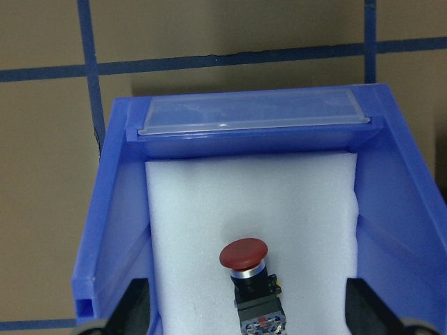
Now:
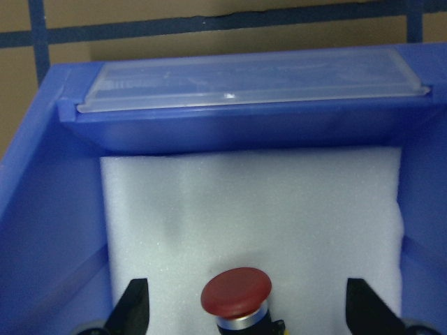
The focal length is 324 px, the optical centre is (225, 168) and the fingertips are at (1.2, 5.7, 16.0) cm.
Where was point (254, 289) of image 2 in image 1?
[255, 252]
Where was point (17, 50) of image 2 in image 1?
[74, 79]
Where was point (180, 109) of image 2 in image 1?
[207, 132]
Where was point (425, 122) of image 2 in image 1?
[370, 138]
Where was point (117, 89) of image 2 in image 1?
[163, 119]
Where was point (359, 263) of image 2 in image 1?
[328, 234]
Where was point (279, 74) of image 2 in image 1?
[273, 107]
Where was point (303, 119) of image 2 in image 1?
[289, 137]
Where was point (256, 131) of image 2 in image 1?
[257, 144]
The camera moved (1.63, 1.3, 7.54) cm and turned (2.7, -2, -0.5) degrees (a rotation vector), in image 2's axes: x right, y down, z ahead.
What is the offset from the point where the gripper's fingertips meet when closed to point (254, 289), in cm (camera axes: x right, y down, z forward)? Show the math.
In image 1: (255, 252)
Lens distortion: small
Without the rotation = (255, 252) rotated by (-2.7, 2, 0.5) degrees = (266, 269)
Disparity in y = 269 - 289 = -20 px
Pixels from centre = 269 - 168 = 101 px
Depth = (focal length * move down - pixels from centre * move ahead) / disparity = (324 * 1.3 - 101 * 7.54) / (-20) = (421.2 - 761.54) / (-20) = -340.34 / (-20) = 17.0 cm
Right of the camera = (x - centre x) * depth / focal length = (254 - 225) * 17.0 / 324 = 1.5 cm
Down from the camera = (y - centre y) * depth / focal length = (289 - 168) * 17.0 / 324 = 6.3 cm
From the fingertips = (right, down, depth) - fingertips = (1.5, 6.3, 17.0) - (1.2, 5.7, 16.0) = (0.3, 0.6, 1.0) cm
Between the fingers? maybe
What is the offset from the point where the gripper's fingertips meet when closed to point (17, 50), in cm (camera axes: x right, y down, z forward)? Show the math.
In image 1: (74, 79)
Lens distortion: small
Without the rotation = (74, 79) rotated by (-2.7, 2, 0.5) degrees = (90, 95)
Disparity in x = 90 - 17 = 73 px
Pixels from centre = 90 - 225 = -135 px
Depth = (focal length * move right - pixels from centre * move ahead) / disparity = (324 * 1.63 - (-135) * 7.54) / 73 = (528.12 - (-1017.9)) / 73 = 1546.02 / 73 = 21.2 cm
Right of the camera = (x - centre x) * depth / focal length = (17 - 225) * 21.2 / 324 = -13.6 cm
Down from the camera = (y - centre y) * depth / focal length = (50 - 168) * 21.2 / 324 = -7.7 cm
From the fingertips = (right, down, depth) - fingertips = (-13.6, -7.7, 21.2) - (1.2, 5.7, 16.0) = (-14.8, -13.4, 5.2) cm
Between the fingers? no
